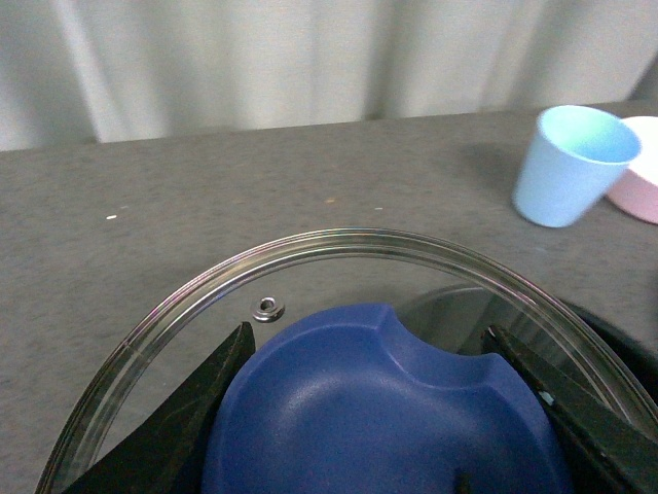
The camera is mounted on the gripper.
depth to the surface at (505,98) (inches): 19.7
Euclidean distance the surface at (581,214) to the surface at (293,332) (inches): 14.2
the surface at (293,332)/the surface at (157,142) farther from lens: surface at (157,142)
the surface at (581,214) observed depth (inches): 13.9
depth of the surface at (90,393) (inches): 4.5
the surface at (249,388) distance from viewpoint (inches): 2.9
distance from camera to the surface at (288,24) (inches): 14.1
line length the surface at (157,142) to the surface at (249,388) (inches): 16.3
